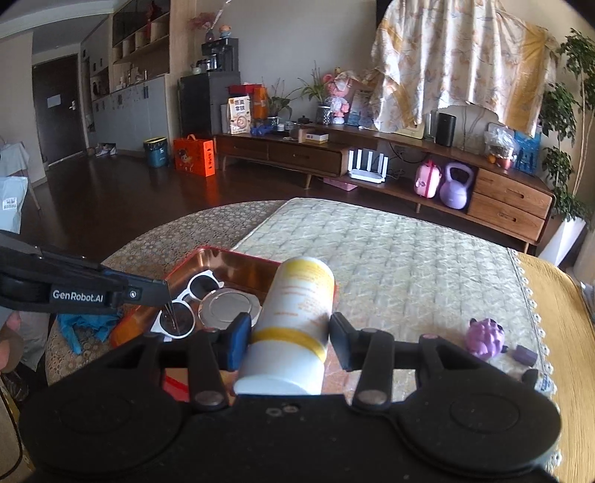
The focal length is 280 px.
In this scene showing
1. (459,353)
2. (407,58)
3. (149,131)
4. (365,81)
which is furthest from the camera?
(149,131)

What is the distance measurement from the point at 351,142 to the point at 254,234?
1482 mm

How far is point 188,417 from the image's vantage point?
0.163ft

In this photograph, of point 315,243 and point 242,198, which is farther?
point 242,198

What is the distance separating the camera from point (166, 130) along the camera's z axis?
2.47m

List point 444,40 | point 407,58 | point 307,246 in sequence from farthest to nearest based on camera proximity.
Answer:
point 407,58 > point 444,40 > point 307,246

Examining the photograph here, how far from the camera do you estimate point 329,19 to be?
144.2cm

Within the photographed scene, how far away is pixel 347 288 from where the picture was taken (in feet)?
1.25

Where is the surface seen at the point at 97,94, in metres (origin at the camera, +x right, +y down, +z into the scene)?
(-3.269, -2.690, 3.206)

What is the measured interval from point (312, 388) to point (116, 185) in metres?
2.83

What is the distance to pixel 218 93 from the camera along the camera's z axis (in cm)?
199.2

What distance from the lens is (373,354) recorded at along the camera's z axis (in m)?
0.08

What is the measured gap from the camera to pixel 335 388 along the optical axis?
0.827 feet

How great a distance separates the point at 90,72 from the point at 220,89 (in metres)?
3.34

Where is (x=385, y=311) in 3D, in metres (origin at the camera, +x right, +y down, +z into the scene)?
(0.122, 0.075, 0.342)

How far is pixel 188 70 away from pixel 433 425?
3098 millimetres

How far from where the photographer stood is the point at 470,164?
1.26 meters

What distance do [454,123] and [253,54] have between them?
1717mm

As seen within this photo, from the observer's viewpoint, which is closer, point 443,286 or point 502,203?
point 443,286

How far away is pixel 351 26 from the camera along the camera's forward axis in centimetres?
140.2

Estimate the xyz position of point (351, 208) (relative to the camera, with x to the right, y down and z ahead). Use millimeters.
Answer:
(123, -93, 560)

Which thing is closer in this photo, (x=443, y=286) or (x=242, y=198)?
(x=443, y=286)

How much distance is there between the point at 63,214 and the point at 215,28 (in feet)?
7.24
